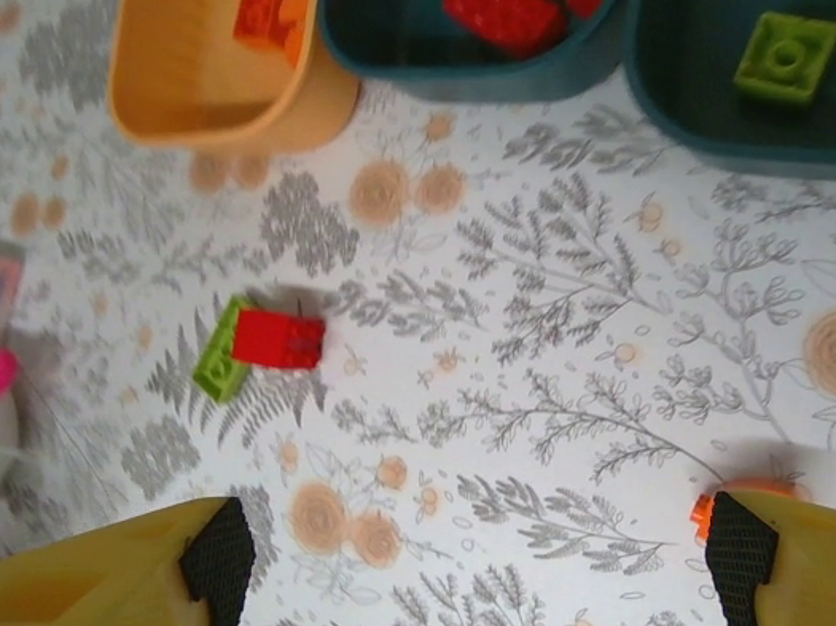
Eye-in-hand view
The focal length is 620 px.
The orange container at (187, 86) stays put; to reach it, must the light green brick at (789, 54) move farther from the camera or closer to it?
Farther.
right or left: where does the light green brick at (789, 54) have to go to get to the red lego at (274, 341)?
Left.
The gripper's maximum opening is 20 mm. Is the light green brick at (789, 54) too wide to go between the fingers? Answer yes or no.
Yes.
Is the red lego at (274, 341) too wide to be grasped by fingers that can open only to 56 mm? Answer yes or no.
No.
Which way in the image, up or down, should the robot move the orange container at (187, 86) to put it at the red lego at (274, 341)?
Down.
